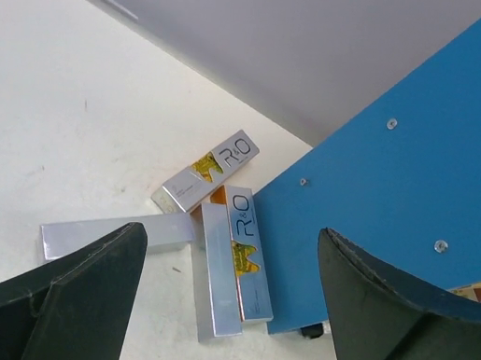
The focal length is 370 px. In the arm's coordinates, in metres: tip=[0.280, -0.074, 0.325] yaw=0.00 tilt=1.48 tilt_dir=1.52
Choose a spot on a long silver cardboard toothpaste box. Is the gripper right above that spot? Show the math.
Long silver cardboard toothpaste box: at (171, 232)
Spot straight below the gripper: (77, 348)
Offset right in the picture ≈ 0.066 m
Offset up in the picture ≈ 0.131 m
Picture right, in the arm's axes = (cos(yaw), sin(yaw)) = (cos(0.00), sin(0.00)) = (1.000, 0.000)
Picture up, in the arm's axes = (-sin(yaw), cos(yaw)) = (0.000, 1.000)
Move = offset right · picture right + offset up · picture up = 0.066 · (1.000, 0.000) + 0.131 · (0.000, 1.000) = (0.066, 0.131) m
Goal = tip + move = (0.280, -0.074) + (0.066, 0.131) = (0.346, 0.057) m
Length of the move = √(0.066² + 0.131²) = 0.147 m
Lined up (within 0.02 m)? 0.147 ≥ 0.02, so no
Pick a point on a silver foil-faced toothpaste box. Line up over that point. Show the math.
Silver foil-faced toothpaste box: at (237, 198)
Spot straight below the gripper: (77, 348)
Offset right in the picture ≈ 0.155 m
Offset up in the picture ≈ 0.210 m
Picture right, in the arm's axes = (cos(yaw), sin(yaw)) = (cos(0.00), sin(0.00)) = (1.000, 0.000)
Picture up, in the arm's axes = (-sin(yaw), cos(yaw)) = (0.000, 1.000)
Move = offset right · picture right + offset up · picture up = 0.155 · (1.000, 0.000) + 0.210 · (0.000, 1.000) = (0.155, 0.210) m
Goal = tip + move = (0.280, -0.074) + (0.155, 0.210) = (0.435, 0.136) m
Length of the move = √(0.155² + 0.210²) = 0.261 m
Already lined up (within 0.02 m)? 0.261 ≥ 0.02, so no
